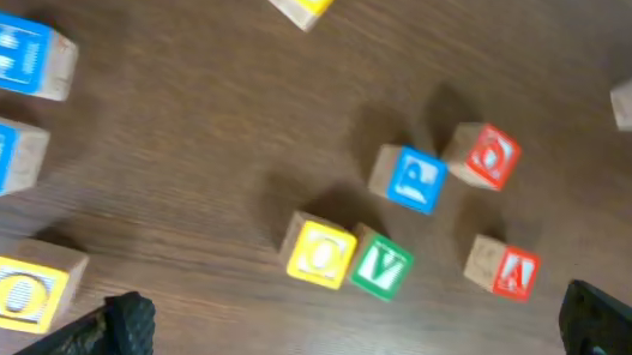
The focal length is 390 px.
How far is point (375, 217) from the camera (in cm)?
24.8
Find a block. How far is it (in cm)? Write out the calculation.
Pixel: (20, 58)
Endpoints: (7, 88), (24, 20)
Size in pixels = √((24 - 7)² + (88 - 20)²) = 70 px
Actual size ≈ 3.0 cm
Distance = focal length × actual size / size in pixels = 390 × 3.0 / 70 = 16.7 cm
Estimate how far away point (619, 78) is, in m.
0.297
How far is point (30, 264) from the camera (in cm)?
17.0
